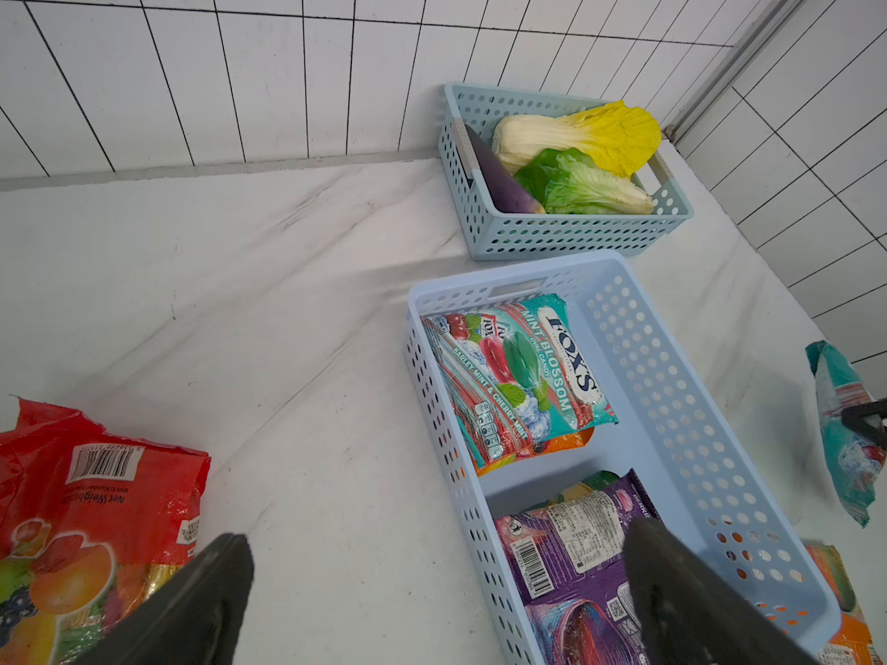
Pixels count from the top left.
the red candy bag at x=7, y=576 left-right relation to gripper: Left
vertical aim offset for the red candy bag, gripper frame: Down 11 centimetres
